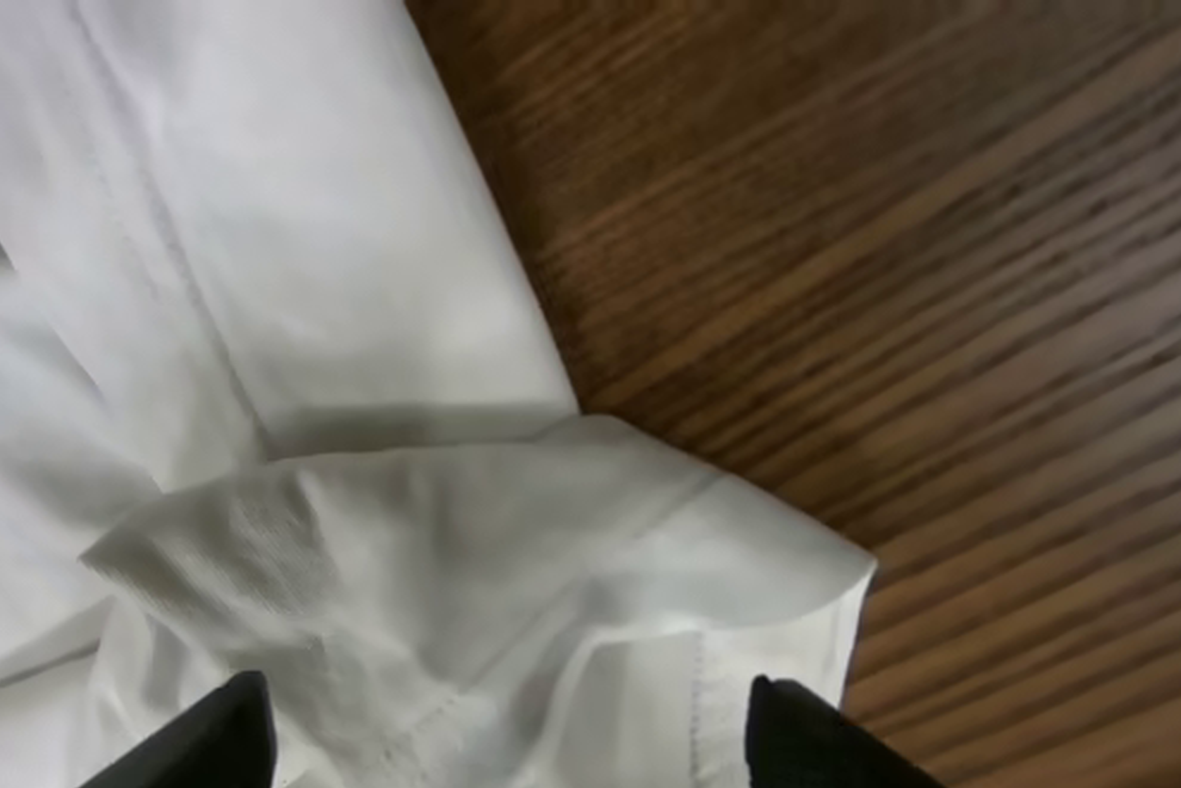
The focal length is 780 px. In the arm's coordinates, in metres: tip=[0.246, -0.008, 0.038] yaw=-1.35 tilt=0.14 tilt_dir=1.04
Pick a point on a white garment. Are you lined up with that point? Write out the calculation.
White garment: at (256, 302)
Where the gripper would land: (543, 603)
Offset right in the image ≈ -0.046 m
Offset up in the image ≈ 0.043 m
Image right, in the arm's axes = (cos(yaw), sin(yaw)) = (cos(-1.35), sin(-1.35)) = (0.219, -0.976)
Image up, in the arm's axes = (-sin(yaw), cos(yaw)) = (0.976, 0.219)
Move = offset right × image right + offset up × image up = -0.046 × (0.219, -0.976) + 0.043 × (0.976, 0.219) = (0.032, 0.054) m
Goal = tip + move = (0.246, -0.008) + (0.032, 0.054) = (0.278, 0.046) m
Length of the move = √(0.032² + 0.054²) = 0.063 m
Lined up (within 0.02 m)? 0.063 ≥ 0.02, so no
